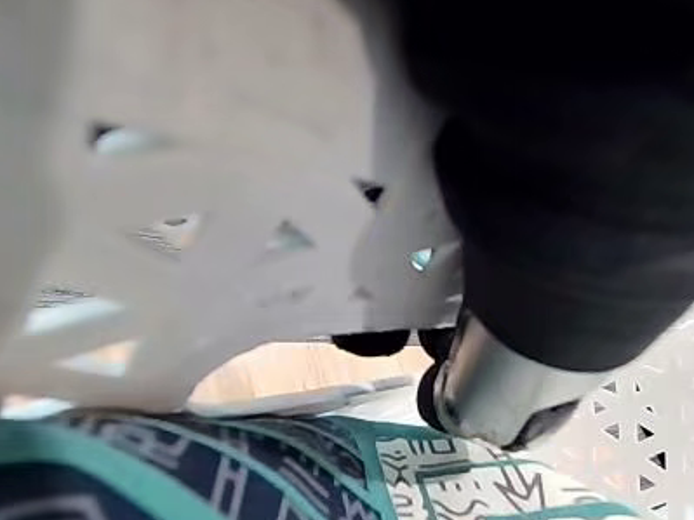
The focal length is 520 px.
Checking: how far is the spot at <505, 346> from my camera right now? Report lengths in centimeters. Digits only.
9.7
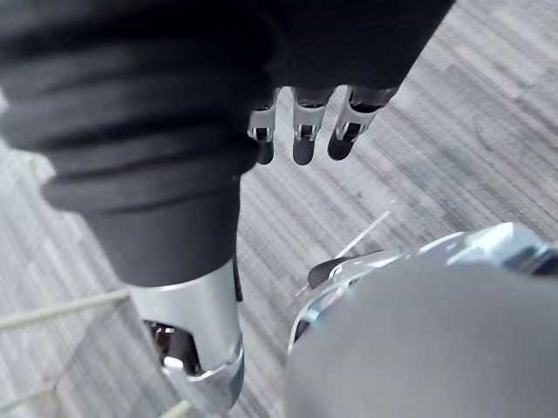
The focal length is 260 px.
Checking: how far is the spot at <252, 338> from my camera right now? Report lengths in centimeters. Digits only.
62.2
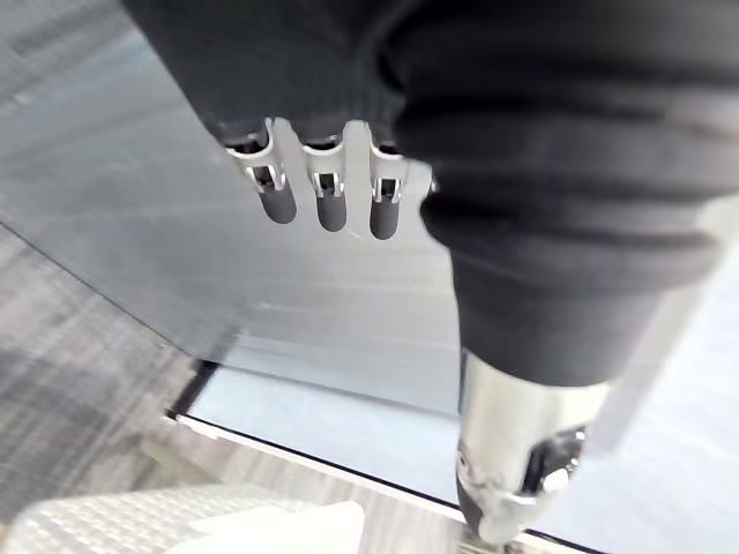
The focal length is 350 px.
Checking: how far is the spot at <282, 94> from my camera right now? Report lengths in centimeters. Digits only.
6.7
